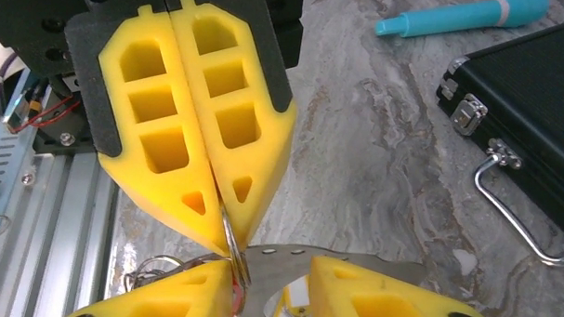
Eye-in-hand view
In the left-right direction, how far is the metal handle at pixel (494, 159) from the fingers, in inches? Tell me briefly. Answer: Probably 8.2 in to the right.
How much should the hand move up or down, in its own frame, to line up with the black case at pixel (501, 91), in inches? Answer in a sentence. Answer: It's 1.2 in down in the gripper's frame.
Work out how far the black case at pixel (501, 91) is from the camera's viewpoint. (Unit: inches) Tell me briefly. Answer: Depth: 13.2 in.
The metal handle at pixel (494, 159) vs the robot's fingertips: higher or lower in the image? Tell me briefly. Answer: In the image, the metal handle at pixel (494, 159) appears higher than the robot's fingertips.
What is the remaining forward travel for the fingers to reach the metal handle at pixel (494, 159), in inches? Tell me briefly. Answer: 8.8 in in the pointing direction.
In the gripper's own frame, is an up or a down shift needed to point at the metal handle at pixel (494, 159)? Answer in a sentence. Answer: Move the gripper down.
